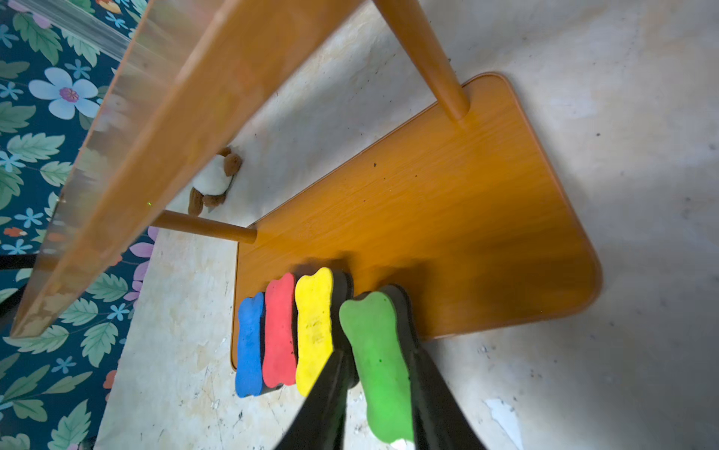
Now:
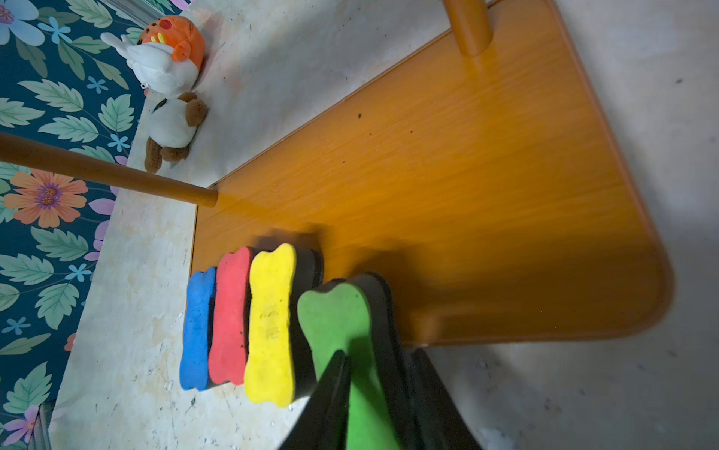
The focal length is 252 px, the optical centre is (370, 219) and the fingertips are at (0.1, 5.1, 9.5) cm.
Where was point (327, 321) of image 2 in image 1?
[363, 322]
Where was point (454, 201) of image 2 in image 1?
[451, 226]
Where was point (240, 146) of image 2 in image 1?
[273, 190]
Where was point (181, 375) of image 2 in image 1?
[237, 386]
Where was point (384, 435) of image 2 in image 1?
[404, 404]
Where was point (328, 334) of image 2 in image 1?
[364, 332]
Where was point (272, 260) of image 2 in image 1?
[314, 281]
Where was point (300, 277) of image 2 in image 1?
[337, 293]
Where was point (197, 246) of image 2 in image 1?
[240, 278]
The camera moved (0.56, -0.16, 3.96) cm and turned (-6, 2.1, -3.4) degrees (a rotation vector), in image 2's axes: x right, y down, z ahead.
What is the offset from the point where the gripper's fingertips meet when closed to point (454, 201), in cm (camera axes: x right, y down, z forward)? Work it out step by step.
Same point in image 1: (451, 226)
Lens distortion: small
Corrected for the turn = (451, 226) rotated by (6, -2.1, 3.4) degrees = (441, 204)
Shift in x = 441 - 454 = -13 px
Pixels from centre = 441 - 370 = 71 px
Depth = (focal length · move right - pixels from centre · move ahead) / shift = (252 · 0.56 - 71 · 3.96) / (-13) = (141.12 - 281.16) / (-13) = -140.04 / (-13) = 10.8 cm
Right of the camera = (x - centre x) · depth / focal length = (454 - 370) · 10.8 / 252 = 3.6 cm
Down from the camera = (y - centre y) · depth / focal length = (201 - 219) · 10.8 / 252 = -0.8 cm
From the fingertips = (right, down, depth) - fingertips = (3.6, -0.8, 10.8) - (0.1, 5.1, 9.5) = (3.5, -5.9, 1.3) cm
Would closing now pinch that exact spot? no
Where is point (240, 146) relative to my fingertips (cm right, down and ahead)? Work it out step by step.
Same point in image 1: (273, 190)
Lens distortion: small
Corrected for the turn = (273, 190) rotated by (6, -2.1, 3.4) degrees = (263, 156)
Shift in x = 263 - 240 = 23 px
Pixels from centre = 263 - 370 = -107 px
Depth = (focal length · move right - pixels from centre · move ahead) / shift = (252 · 0.56 - (-107) · 3.96) / 23 = (141.12 - (-423.72)) / 23 = 564.84 / 23 = 24.6 cm
Right of the camera ≈ -12.8 cm
Down from the camera ≈ -6.7 cm
From the fingertips = (right, down, depth) - fingertips = (-12.8, -6.7, 24.6) - (0.1, 5.1, 9.5) = (-12.9, -11.8, 15.1) cm
Would closing now pinch that exact spot? no
